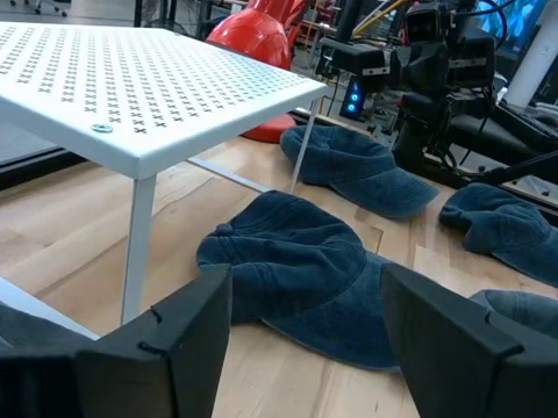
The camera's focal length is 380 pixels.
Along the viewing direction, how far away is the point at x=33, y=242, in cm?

30.1 cm

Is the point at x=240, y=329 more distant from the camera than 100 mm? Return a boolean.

true

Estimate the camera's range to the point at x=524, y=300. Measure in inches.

12.5 in

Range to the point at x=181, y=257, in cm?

32.1 cm

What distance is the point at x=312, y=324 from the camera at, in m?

0.277 m

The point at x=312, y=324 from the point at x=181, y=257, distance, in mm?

124 mm

